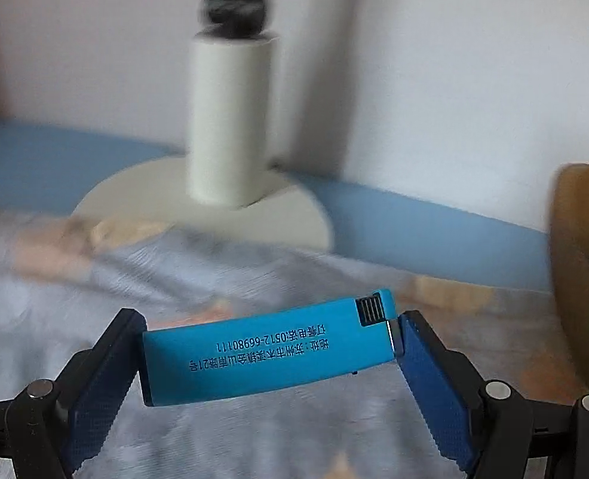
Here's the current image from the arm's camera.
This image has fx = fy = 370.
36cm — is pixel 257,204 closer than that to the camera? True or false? True.
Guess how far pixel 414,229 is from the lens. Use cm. 27.7
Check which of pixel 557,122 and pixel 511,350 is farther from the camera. pixel 557,122
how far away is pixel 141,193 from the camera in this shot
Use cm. 22.9
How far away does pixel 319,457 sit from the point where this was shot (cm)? 14.3
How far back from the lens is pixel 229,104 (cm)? 18.7
